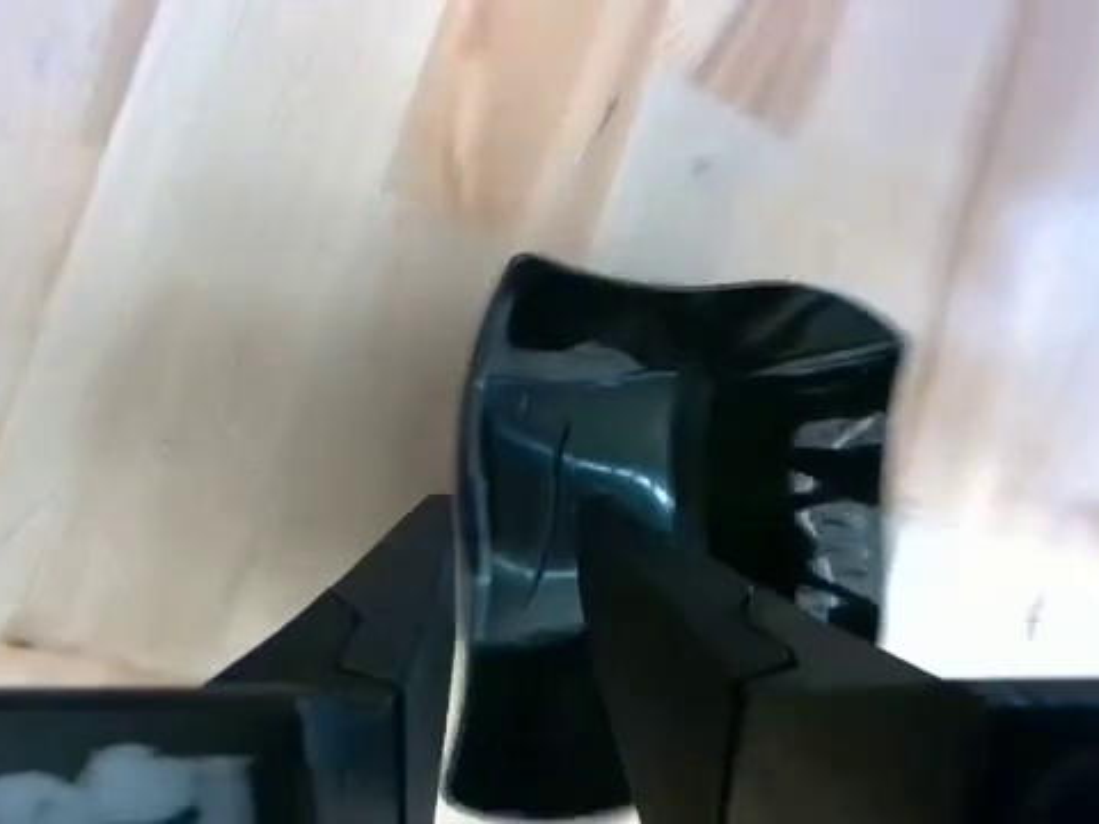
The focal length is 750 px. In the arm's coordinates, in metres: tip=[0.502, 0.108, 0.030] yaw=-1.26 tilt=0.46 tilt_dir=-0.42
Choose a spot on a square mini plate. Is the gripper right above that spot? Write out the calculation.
Square mini plate: pixel (683, 495)
Spot straight below the gripper: (494, 517)
Offset right in the picture: about 0.036 m
Offset up in the picture: about 0.002 m
Picture right, in the arm's axes = (cos(yaw), sin(yaw)) = (cos(-1.26), sin(-1.26)) = (0.306, -0.952)
Picture up, in the arm's axes = (-sin(yaw), cos(yaw)) = (0.952, 0.306)
Move = offset right * picture right + offset up * picture up = 0.036 * (0.306, -0.952) + 0.002 * (0.952, 0.306) = (0.013, -0.034) m
Goal = tip + move = (0.502, 0.108) + (0.013, -0.034) = (0.515, 0.074) m
Distance to move = sqrt(0.013^2 + (-0.034)^2) = 0.036 m
Lined up (within 0.02 m)? 0.036 >= 0.02, so no
